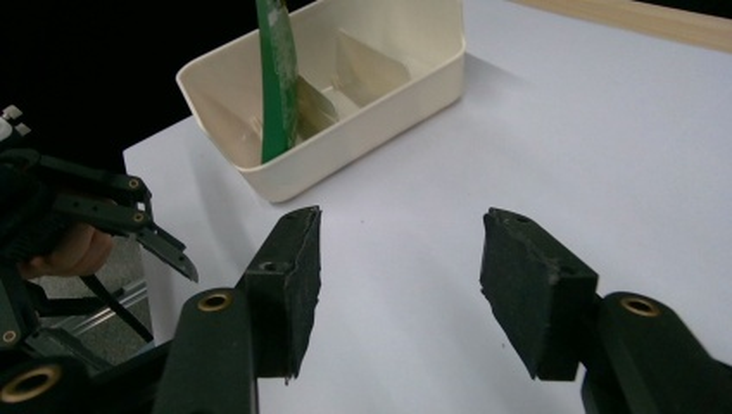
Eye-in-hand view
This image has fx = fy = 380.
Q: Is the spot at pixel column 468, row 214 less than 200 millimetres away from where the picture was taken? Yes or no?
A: No
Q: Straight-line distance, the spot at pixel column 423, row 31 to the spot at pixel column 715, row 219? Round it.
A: 28 centimetres
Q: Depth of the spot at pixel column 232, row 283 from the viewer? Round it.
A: 28 centimetres
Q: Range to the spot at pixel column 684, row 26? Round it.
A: 39 centimetres
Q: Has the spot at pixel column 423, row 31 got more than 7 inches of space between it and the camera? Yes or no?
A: Yes
